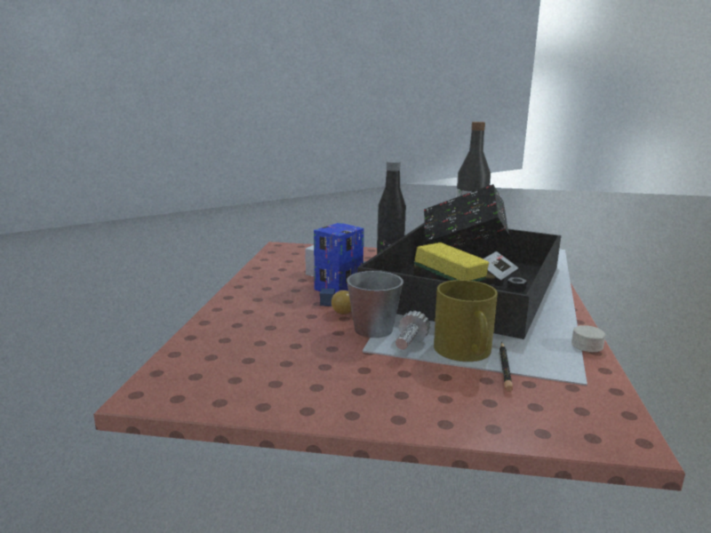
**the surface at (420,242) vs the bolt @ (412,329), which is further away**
surface at (420,242)

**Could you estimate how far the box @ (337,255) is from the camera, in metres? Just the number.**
1.065

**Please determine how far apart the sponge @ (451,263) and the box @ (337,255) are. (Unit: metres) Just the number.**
0.210

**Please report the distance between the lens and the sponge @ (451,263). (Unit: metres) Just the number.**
1.012

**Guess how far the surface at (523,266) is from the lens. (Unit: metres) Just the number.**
1.261

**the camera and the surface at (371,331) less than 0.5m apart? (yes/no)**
no

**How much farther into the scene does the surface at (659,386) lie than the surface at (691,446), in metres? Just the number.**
0.325

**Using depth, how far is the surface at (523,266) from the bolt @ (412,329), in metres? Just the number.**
0.482

